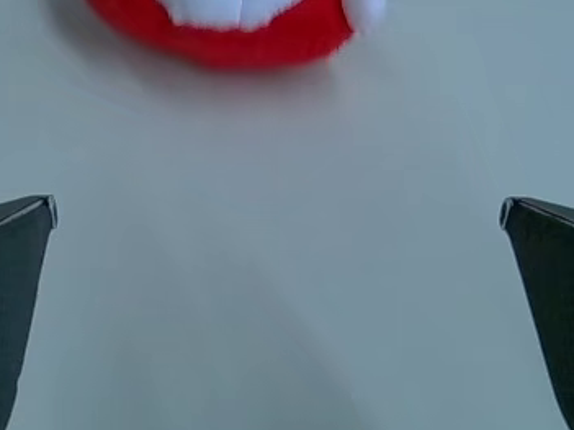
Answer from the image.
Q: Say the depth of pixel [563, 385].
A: 3.5 inches
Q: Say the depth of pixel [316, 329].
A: 6.0 inches
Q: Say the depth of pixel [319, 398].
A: 5.7 inches
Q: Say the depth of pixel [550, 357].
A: 3.7 inches
